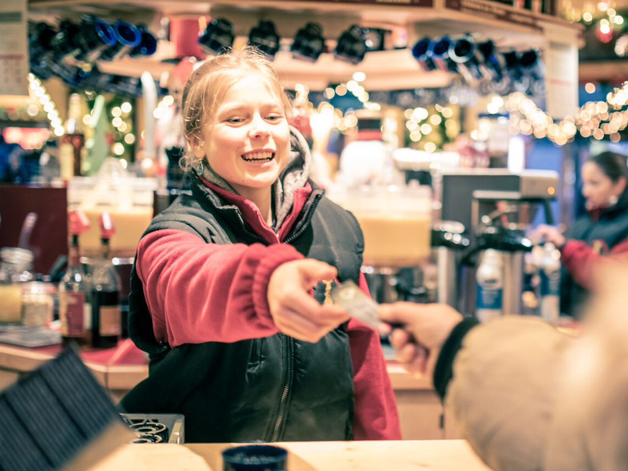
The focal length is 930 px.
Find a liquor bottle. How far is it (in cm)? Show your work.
Pixel: (104, 293)
Edges: (104, 348), (106, 212)
Size in the image = √((106 − 104)² + (348 − 212)²) = 136 px
Real size ≈ 33.5 cm
Distance = focal length × real size / size in the image = 930 × 33.5 / 136 = 229.1 cm
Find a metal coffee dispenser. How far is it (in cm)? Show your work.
Pixel: (495, 233)
Edges: (484, 316), (503, 169)
Size in the image = √((503 − 484)² + (316 − 169)²) = 148 px
Real size ≈ 42.4 cm
Distance = focal length × real size / size in the image = 930 × 42.4 / 148 = 266.4 cm
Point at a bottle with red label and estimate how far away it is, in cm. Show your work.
Pixel: (76, 289)
Edges: (74, 344), (76, 210)
Size in the image = √((76 − 74)² + (344 − 210)²) = 134 px
Real size ≈ 33.4 cm
Distance = focal length × real size / size in the image = 930 × 33.4 / 134 = 231.8 cm
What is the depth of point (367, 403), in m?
1.673
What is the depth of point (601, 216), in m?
3.184
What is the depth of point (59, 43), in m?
2.660
